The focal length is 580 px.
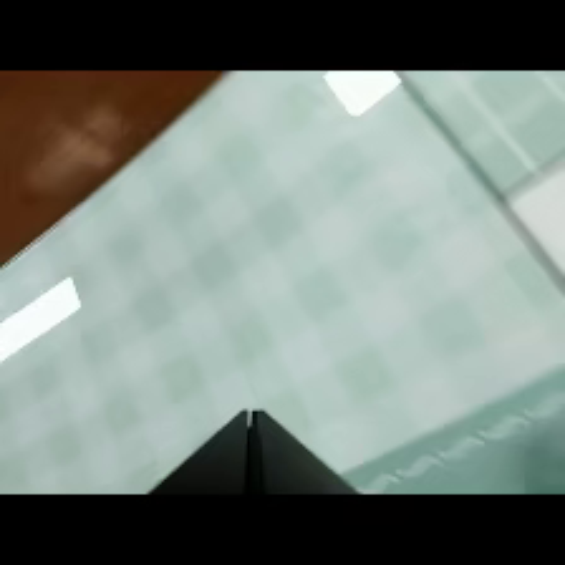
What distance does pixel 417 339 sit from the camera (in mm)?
460

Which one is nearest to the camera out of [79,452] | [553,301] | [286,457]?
[286,457]

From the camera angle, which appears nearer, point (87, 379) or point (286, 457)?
point (286, 457)

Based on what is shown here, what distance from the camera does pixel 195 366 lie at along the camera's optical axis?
0.549 metres

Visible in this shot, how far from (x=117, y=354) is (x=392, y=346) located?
0.273 m

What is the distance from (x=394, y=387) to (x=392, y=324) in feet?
0.167

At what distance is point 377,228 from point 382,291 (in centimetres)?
5.3

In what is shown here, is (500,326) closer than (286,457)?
No

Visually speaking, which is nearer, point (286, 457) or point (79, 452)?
point (286, 457)

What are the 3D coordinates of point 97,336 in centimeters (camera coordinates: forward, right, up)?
(59.4, -15.2, -2.3)

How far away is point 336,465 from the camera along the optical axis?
473 mm

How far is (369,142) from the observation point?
19.40 inches

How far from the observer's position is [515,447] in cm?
42.0

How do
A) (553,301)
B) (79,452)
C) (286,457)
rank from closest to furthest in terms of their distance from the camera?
1. (286,457)
2. (553,301)
3. (79,452)

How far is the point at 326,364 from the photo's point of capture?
0.494 m

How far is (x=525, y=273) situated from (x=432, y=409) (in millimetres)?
124

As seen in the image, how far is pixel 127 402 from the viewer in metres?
0.571

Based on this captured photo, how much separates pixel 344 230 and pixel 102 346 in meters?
0.271

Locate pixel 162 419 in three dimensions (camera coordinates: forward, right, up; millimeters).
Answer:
(552, -79, -101)

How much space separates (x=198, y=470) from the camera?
0.143 m

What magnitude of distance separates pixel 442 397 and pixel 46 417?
1.287 feet

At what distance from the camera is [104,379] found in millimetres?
584

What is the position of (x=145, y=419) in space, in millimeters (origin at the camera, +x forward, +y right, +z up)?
(560, -97, -103)
